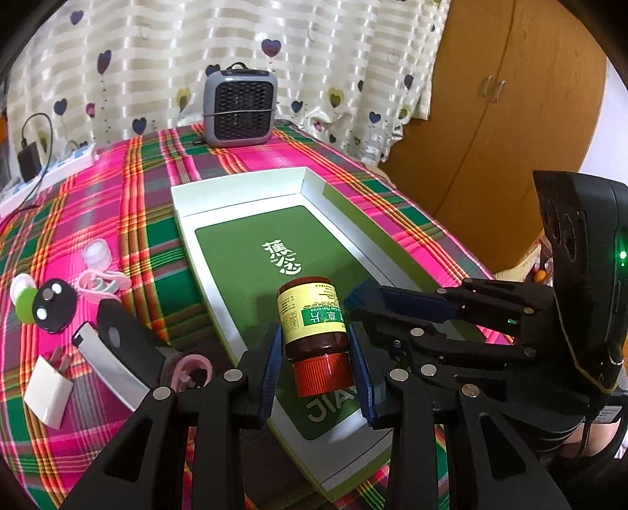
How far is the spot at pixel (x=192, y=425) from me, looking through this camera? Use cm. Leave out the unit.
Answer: 6.3
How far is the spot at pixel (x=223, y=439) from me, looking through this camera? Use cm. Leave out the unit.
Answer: 4.9
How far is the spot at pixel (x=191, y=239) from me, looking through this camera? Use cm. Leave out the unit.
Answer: 18.6
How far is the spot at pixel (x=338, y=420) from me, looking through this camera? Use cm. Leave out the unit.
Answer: 12.0
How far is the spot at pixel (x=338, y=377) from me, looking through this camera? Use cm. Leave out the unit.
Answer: 9.8
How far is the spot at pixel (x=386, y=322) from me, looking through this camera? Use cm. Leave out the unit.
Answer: 13.0
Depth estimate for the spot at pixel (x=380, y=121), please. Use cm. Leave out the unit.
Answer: 78.4
